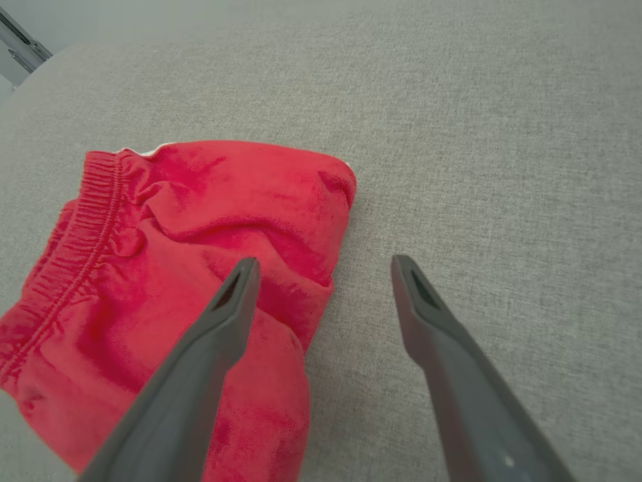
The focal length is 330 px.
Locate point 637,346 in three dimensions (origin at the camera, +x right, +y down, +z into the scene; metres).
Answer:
(0.122, 0.041, 0.126)

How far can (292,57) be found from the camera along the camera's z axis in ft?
0.859

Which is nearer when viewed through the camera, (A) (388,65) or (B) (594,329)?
(B) (594,329)

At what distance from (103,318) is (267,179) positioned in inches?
3.58

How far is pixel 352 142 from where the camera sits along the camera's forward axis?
203 mm

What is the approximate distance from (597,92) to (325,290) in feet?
0.610

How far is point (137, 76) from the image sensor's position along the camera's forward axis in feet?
1.024

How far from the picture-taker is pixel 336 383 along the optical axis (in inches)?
5.82

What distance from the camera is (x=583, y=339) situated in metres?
0.131

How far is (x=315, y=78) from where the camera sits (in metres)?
0.241

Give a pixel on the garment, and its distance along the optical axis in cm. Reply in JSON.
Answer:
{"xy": [171, 233], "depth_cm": 13.9}

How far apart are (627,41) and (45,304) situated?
34.3 centimetres

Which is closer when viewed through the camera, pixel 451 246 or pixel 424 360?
pixel 424 360

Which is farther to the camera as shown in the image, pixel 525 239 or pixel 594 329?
pixel 525 239

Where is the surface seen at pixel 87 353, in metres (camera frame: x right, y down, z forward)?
(-0.093, 0.045, 0.127)

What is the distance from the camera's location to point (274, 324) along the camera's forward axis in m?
0.122

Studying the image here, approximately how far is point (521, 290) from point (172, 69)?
32.7 cm

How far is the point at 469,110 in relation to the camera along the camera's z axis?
0.193 metres
